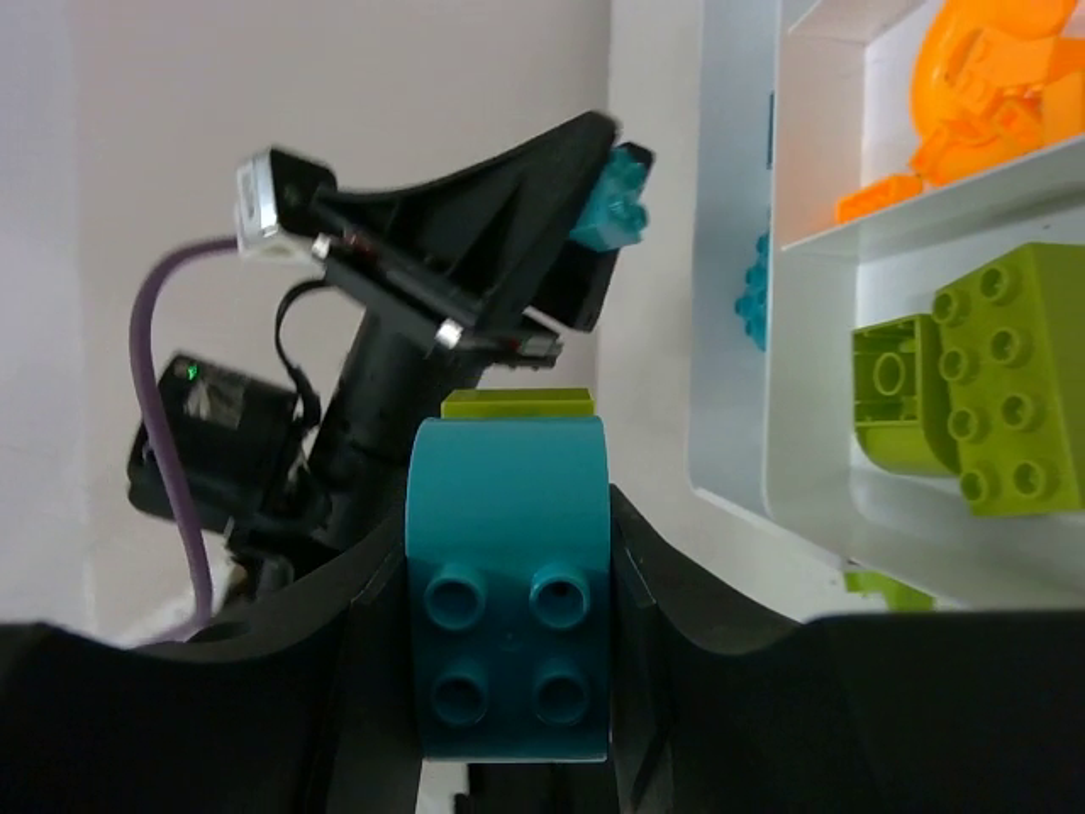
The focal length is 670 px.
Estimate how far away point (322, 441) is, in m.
0.288
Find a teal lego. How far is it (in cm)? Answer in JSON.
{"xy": [506, 492], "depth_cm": 10.7}
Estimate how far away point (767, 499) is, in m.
0.248
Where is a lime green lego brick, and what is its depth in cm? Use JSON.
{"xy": [902, 394], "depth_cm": 19.7}
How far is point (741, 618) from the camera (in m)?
0.075
